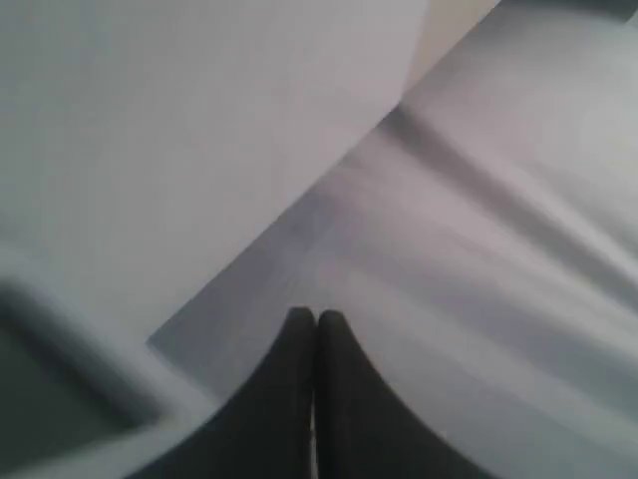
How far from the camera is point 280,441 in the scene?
0.216 ft

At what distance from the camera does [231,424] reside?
0.071 meters

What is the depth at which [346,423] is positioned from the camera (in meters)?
0.072

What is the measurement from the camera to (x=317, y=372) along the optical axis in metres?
0.098

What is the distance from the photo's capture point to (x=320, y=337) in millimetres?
101

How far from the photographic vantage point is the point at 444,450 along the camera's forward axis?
0.216 feet

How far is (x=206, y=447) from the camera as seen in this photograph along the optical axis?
6.4 cm

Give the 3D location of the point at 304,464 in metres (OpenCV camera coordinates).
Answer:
(-0.002, 0.030, 0.062)

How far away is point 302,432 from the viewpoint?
0.229ft

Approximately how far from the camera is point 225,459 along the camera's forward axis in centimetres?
6.1
